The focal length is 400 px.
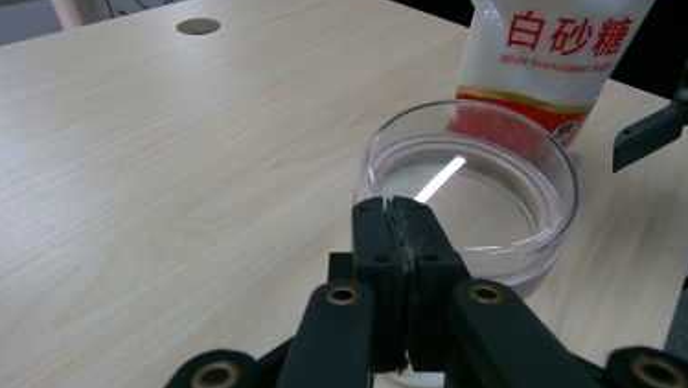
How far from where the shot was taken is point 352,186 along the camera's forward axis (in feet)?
0.96

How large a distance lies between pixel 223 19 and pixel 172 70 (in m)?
0.14

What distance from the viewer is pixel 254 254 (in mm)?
243

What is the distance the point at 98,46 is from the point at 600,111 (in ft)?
1.71

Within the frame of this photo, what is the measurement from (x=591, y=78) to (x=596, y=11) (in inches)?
1.74

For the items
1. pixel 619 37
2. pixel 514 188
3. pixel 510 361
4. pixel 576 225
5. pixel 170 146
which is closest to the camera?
pixel 510 361

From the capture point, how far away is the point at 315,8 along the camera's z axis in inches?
21.69

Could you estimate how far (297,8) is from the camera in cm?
54.6

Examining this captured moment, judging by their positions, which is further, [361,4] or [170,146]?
[361,4]

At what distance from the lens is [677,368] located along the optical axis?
2.14 inches

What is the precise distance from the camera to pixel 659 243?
26.9cm

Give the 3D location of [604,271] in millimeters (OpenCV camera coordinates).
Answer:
(167, 50, 248)

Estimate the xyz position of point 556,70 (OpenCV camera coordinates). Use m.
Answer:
(0.132, -0.077, 0.245)

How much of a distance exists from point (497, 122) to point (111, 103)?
0.33 meters

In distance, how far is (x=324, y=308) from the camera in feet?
0.22

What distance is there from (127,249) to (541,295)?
0.25 m

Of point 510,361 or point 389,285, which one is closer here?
point 510,361

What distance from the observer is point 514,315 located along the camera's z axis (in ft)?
0.21

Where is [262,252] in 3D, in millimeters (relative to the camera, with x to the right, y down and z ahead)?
(-50, 36, 245)

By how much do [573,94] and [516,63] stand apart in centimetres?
4.5

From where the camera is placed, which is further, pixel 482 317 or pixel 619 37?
pixel 619 37

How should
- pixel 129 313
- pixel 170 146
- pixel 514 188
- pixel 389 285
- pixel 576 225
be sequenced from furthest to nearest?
pixel 170 146 → pixel 576 225 → pixel 129 313 → pixel 514 188 → pixel 389 285

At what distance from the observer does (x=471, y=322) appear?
0.210 ft
